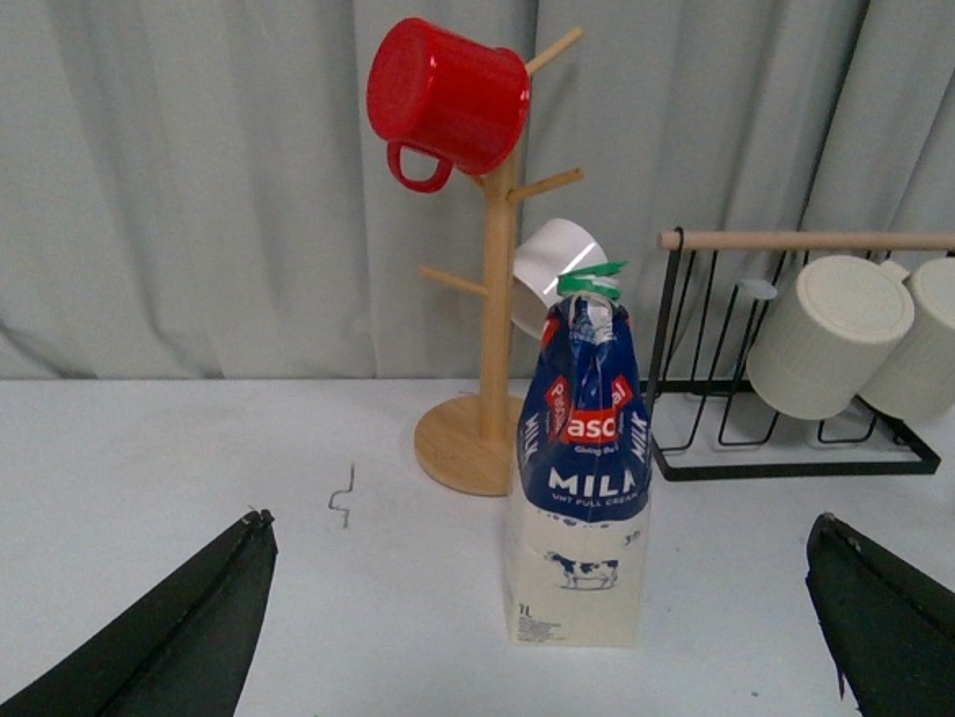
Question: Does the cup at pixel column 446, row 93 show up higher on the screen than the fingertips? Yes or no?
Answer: yes

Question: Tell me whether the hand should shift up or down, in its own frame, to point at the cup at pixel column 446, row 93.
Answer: up

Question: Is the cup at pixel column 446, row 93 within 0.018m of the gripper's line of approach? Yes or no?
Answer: no

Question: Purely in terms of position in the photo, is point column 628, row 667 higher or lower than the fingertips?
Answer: lower

